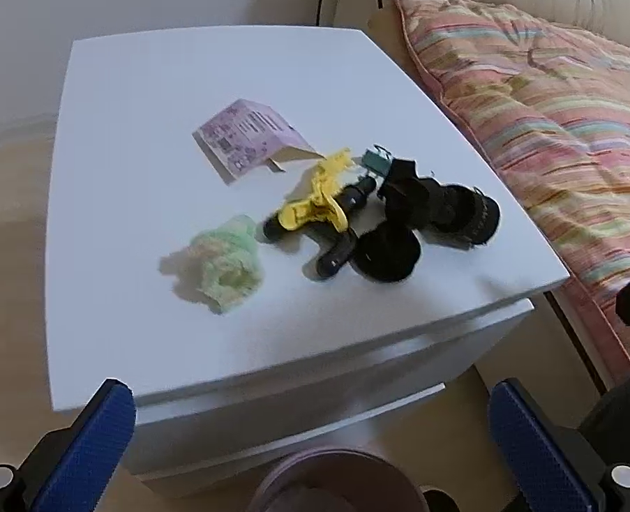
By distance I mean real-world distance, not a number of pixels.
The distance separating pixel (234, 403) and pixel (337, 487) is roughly 409 millimeters.
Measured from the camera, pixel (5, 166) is 862 millimeters away.
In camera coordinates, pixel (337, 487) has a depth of 547 millimeters.
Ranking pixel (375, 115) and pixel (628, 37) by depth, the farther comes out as pixel (628, 37).
